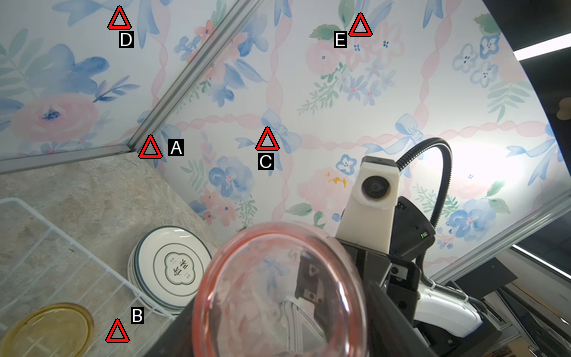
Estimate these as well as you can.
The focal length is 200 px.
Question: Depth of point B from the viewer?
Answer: 12.6 inches

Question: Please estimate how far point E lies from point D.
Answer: 21.2 inches

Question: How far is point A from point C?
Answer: 15.3 inches

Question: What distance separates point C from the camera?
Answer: 24.7 inches

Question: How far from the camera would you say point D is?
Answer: 13.2 inches

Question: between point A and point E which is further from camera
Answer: point A

